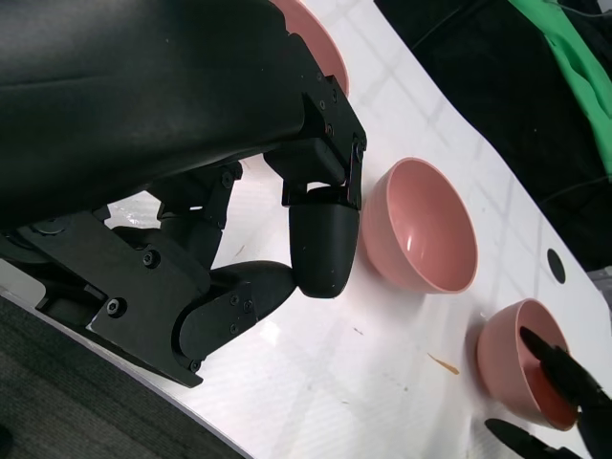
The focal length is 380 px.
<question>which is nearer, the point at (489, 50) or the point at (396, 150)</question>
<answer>point at (396, 150)</answer>
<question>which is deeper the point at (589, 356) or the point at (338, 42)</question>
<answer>point at (589, 356)</answer>
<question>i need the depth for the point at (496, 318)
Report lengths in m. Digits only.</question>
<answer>0.378</answer>
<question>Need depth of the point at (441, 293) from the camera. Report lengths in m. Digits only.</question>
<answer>0.291</answer>
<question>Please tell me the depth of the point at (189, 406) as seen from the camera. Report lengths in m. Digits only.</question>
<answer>0.206</answer>
